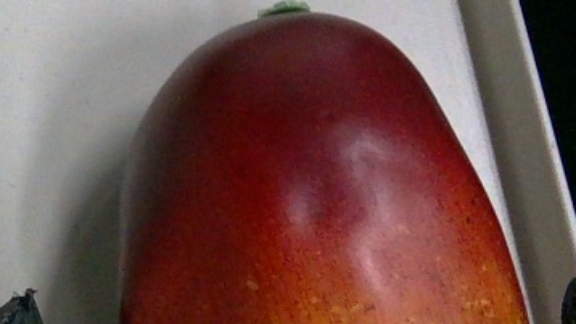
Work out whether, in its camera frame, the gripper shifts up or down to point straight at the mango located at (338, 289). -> up
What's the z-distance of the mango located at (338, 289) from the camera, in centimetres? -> 7.5 cm
